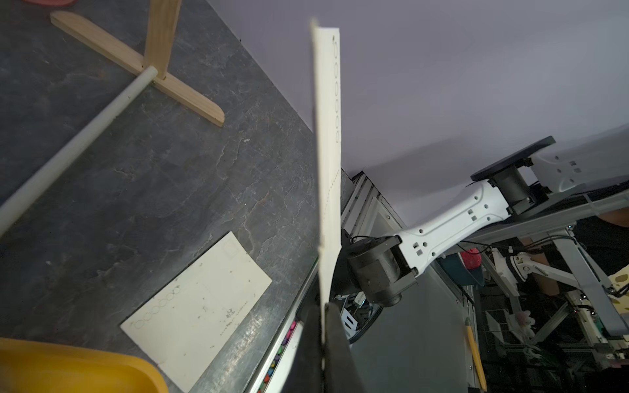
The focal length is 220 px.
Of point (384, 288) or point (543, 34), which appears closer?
point (384, 288)

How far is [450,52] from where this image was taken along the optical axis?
16.24 inches

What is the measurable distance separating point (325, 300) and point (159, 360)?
0.752ft

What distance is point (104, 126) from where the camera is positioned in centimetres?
25.9

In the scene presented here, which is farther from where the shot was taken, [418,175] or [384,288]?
[418,175]

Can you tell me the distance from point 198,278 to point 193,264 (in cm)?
1.8

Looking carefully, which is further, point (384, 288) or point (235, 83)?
point (235, 83)

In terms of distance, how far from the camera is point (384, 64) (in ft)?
1.512

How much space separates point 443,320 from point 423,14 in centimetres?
66.5

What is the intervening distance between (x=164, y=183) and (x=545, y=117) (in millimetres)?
650

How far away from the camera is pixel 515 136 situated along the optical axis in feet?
1.466

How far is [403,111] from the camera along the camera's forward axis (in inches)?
19.72

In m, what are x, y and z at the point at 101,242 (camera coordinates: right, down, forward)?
(-0.225, 0.047, 0.230)

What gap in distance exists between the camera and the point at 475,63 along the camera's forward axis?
0.408m

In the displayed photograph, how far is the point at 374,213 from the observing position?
0.584m

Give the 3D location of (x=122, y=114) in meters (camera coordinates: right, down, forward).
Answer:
(-0.259, -0.099, 0.293)

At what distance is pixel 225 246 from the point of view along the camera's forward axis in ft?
1.006
